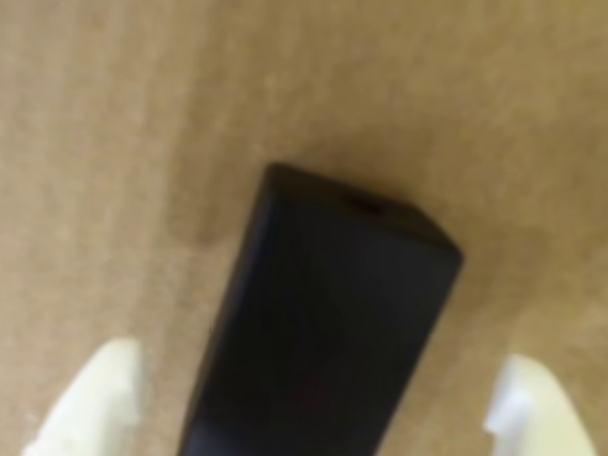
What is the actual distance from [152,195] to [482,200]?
0.126 ft

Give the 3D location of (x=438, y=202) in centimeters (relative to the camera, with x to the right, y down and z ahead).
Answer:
(1.6, -0.3, 12.4)

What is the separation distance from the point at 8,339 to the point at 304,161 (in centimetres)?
4.1

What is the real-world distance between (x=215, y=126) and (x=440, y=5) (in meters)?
0.028

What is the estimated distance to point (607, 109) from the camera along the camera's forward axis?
12.2cm

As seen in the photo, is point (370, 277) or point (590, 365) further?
point (590, 365)

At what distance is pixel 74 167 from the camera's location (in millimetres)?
118

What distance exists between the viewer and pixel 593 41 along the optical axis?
0.392 feet

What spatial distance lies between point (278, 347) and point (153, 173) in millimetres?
25

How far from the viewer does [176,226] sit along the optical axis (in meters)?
0.122

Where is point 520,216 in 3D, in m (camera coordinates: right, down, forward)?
(0.026, -0.001, 0.126)

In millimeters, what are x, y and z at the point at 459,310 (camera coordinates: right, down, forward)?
(19, 10, 131)

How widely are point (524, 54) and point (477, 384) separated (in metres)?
0.044

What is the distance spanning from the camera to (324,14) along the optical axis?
0.381ft

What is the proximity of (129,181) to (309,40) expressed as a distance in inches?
1.01

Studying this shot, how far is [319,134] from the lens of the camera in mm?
120

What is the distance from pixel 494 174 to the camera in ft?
0.405

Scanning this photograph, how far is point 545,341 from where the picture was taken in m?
0.135

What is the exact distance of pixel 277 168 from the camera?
0.384ft
